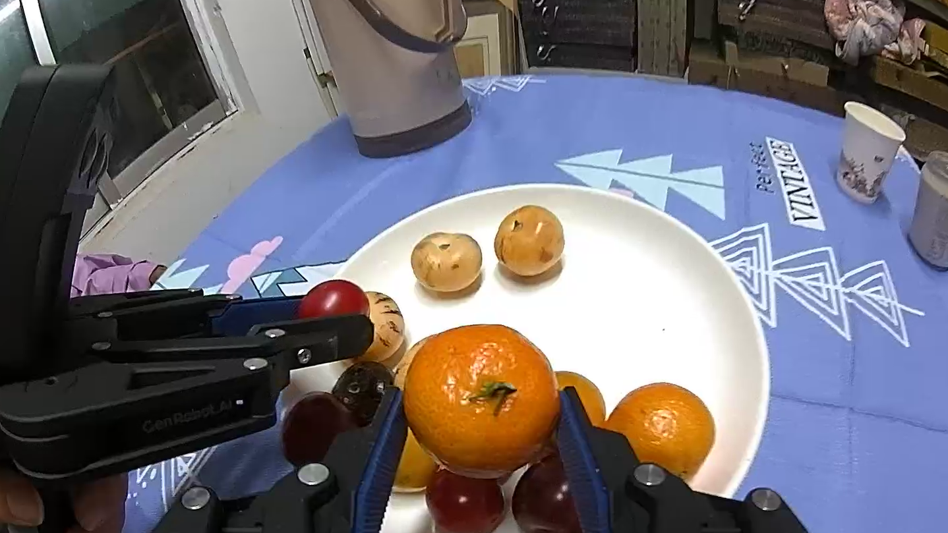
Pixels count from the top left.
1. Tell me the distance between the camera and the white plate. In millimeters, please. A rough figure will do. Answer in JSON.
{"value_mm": 227}
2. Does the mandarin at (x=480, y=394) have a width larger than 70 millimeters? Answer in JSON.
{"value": false}
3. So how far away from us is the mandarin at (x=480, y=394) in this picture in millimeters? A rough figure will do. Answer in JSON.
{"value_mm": 99}
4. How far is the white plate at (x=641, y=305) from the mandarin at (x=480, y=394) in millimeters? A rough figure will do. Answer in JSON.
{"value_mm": 161}
